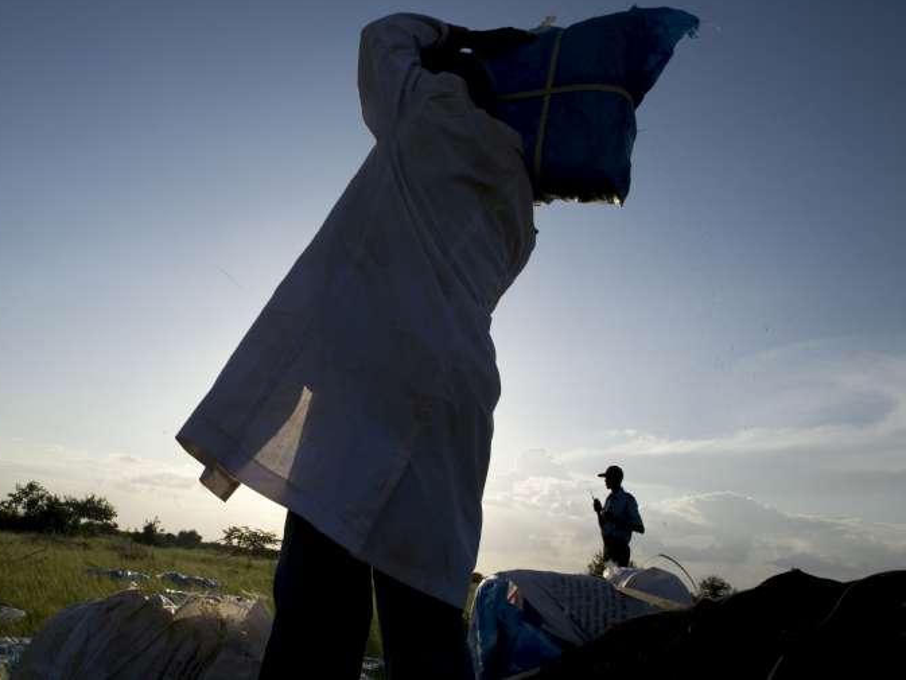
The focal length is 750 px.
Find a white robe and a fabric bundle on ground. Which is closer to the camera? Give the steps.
White robe: pixel (387, 334), depth ≈ 147.4 cm
Fabric bundle on ground: pixel (150, 638), depth ≈ 221.0 cm
Compare the depths: 147.4 < 221.0
Answer: white robe
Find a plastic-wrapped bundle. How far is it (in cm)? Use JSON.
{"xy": [583, 98], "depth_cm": 162.0}
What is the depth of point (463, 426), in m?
1.464
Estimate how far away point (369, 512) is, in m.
1.382
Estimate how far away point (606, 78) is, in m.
1.633
